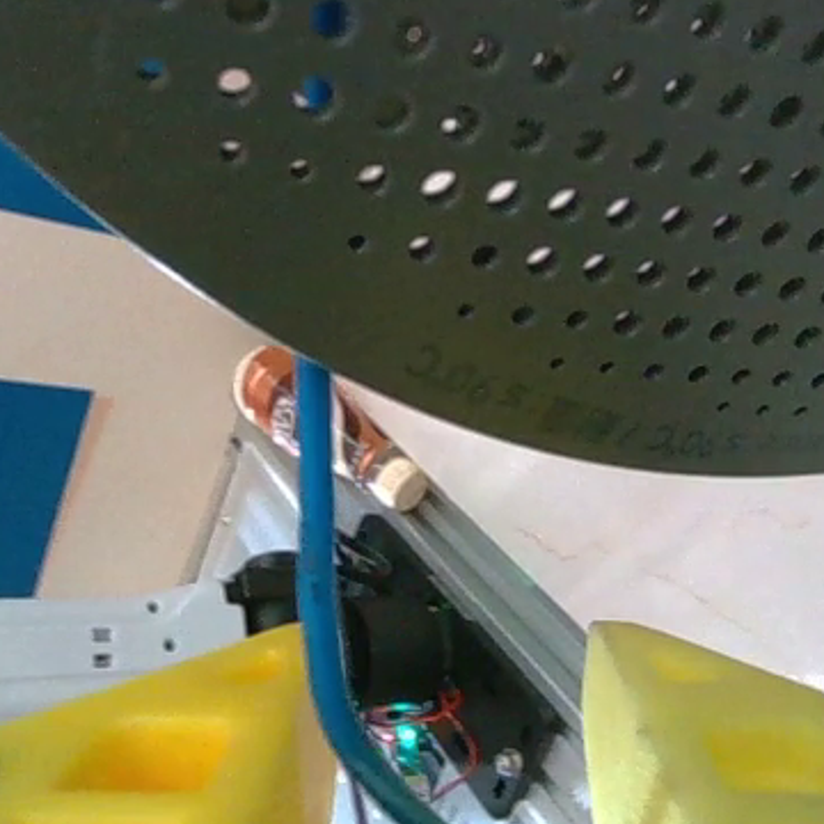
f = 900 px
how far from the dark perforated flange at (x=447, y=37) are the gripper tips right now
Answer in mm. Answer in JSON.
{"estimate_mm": 65}
